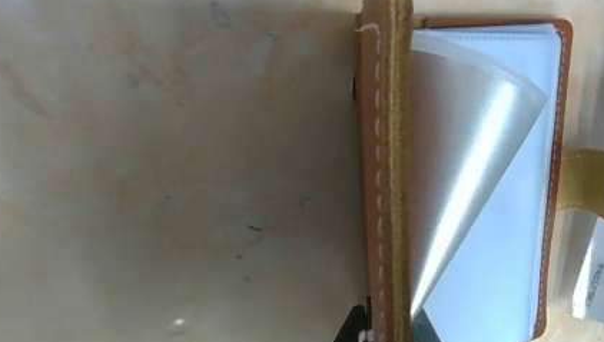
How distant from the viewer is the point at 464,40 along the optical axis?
0.15 metres

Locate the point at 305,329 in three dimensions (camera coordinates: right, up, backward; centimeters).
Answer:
(0.1, -4.1, -15.9)

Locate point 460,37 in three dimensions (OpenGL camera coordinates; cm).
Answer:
(3.8, 3.2, -14.8)

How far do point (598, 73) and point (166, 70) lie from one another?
146 millimetres

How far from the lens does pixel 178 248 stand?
136 mm

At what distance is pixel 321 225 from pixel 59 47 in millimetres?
69

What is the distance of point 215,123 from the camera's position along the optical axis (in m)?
0.13

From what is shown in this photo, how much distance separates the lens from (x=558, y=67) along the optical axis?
0.17 metres

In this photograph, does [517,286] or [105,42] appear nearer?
[105,42]

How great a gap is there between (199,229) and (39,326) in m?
0.04

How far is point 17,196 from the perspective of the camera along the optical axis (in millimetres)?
118

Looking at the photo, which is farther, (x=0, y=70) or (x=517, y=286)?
(x=517, y=286)

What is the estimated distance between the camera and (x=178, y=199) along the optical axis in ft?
0.44

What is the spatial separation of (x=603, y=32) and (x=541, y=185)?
0.06 meters

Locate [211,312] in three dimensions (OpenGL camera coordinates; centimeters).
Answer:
(-2.0, -3.3, -14.3)

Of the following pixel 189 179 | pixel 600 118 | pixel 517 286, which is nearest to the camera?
pixel 189 179

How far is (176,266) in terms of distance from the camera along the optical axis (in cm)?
13.7

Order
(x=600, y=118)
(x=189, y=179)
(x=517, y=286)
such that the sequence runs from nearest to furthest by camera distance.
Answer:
(x=189, y=179), (x=517, y=286), (x=600, y=118)

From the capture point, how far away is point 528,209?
170 mm

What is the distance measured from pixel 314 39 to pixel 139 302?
0.224 feet

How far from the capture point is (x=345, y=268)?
16.1cm

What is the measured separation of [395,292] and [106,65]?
0.224 ft
